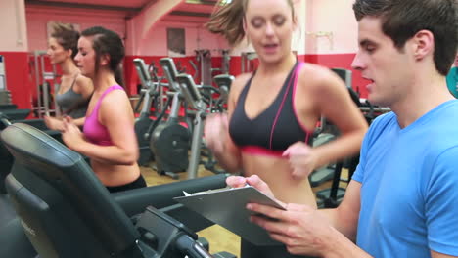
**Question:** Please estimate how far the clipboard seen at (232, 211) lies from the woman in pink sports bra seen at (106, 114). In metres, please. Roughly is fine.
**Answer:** 0.95 metres

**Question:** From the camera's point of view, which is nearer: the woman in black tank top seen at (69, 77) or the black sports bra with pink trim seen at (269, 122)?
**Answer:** the black sports bra with pink trim

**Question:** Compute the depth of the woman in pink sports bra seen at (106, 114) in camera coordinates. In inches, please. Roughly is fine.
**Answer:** 94 inches

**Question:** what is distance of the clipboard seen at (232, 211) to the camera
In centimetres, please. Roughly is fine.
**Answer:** 162 centimetres

